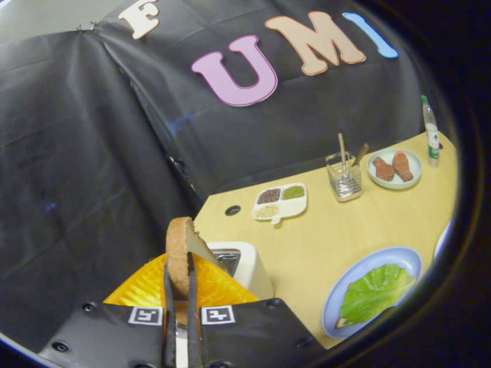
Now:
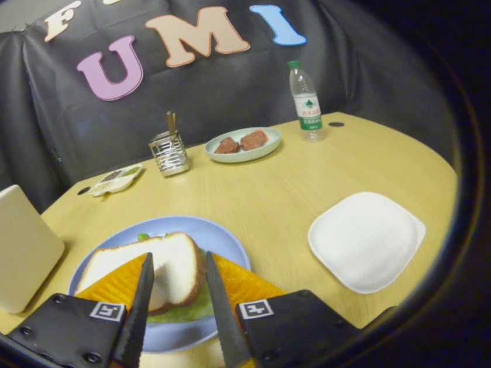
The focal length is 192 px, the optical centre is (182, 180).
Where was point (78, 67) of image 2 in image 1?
[193, 67]
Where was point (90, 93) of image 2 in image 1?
[214, 98]
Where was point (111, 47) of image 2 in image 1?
[232, 47]
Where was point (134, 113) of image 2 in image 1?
[273, 122]
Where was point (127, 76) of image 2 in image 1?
[258, 80]
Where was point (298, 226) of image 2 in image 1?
out of view
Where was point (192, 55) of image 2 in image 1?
[324, 63]
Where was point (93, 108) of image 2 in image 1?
[220, 114]
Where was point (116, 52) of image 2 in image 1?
[240, 53]
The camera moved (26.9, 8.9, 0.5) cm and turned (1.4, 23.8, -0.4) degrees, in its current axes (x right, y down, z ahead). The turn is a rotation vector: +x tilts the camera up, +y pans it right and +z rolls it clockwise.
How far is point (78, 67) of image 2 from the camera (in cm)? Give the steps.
Match in image 1: (193, 67)
Lens distortion: too large to triangulate
Depth by eye ≈ 67.1 cm
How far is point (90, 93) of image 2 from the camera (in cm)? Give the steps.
Match in image 1: (214, 98)
Lens distortion: too large to triangulate
Depth by eye ≈ 73.5 cm
